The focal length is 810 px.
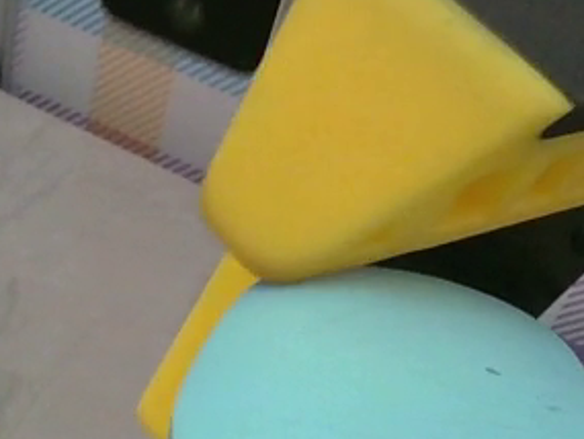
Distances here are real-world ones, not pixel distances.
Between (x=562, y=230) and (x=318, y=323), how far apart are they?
9.0 cm

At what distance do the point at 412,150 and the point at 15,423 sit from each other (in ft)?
1.454

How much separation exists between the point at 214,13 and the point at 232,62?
0.040ft

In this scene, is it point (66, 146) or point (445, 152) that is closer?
point (445, 152)

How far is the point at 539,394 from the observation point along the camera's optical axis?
0.239 feet

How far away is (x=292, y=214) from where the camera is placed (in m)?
0.088

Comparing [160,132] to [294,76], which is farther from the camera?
[160,132]

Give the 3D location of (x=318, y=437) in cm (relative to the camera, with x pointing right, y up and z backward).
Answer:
(0.2, -1.7, -6.3)

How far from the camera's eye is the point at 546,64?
83mm

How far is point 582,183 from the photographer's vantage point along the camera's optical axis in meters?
0.103

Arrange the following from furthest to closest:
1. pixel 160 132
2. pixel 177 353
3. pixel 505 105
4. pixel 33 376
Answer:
1. pixel 160 132
2. pixel 33 376
3. pixel 177 353
4. pixel 505 105

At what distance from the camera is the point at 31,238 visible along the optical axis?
0.636m

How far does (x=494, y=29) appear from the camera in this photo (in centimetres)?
8.4

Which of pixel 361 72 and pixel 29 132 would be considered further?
pixel 29 132

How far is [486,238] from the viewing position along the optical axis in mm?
165

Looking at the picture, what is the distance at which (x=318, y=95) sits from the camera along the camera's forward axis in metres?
0.088

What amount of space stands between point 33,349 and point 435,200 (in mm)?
488

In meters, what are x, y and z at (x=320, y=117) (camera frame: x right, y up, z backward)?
(0.003, 0.011, -0.088)

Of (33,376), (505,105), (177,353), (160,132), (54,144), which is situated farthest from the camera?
(160,132)

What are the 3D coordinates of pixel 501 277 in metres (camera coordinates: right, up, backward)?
(0.045, -0.013, -0.169)

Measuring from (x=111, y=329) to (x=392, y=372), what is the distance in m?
0.516

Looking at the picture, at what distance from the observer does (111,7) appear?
0.193m
